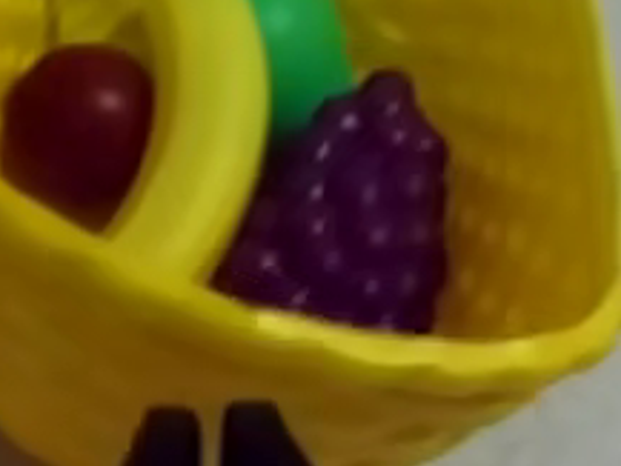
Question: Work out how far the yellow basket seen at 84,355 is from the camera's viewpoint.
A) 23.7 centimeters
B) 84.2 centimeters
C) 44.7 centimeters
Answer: A

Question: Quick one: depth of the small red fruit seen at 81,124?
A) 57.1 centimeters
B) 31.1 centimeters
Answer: B

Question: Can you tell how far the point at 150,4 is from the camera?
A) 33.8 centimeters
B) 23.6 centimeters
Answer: A

